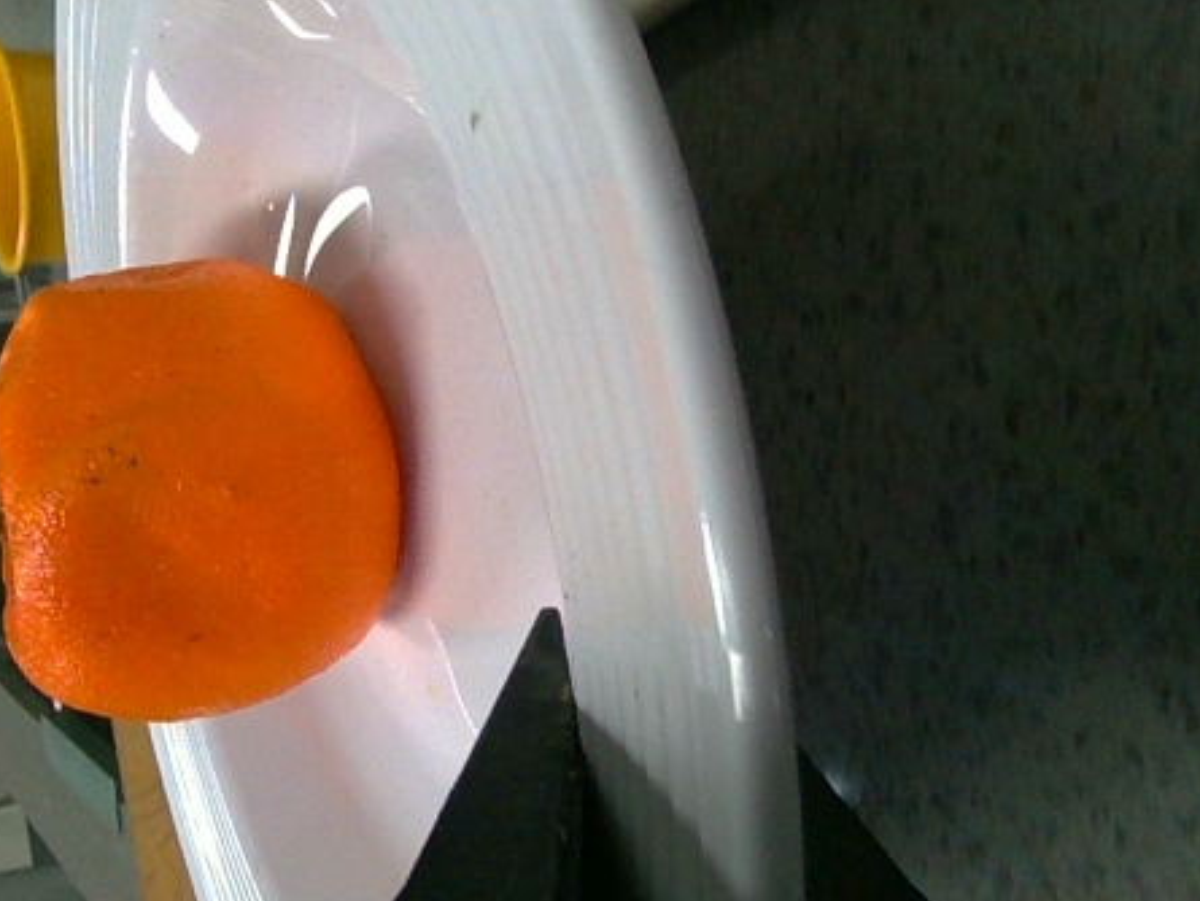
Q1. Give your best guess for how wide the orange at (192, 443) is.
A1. Around 5.8 cm across.

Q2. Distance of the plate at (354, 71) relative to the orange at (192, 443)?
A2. It's about 5.8 cm.

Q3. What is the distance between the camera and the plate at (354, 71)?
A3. Its depth is about 15.5 cm.

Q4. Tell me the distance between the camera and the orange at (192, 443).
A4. It's about 15.2 cm away.

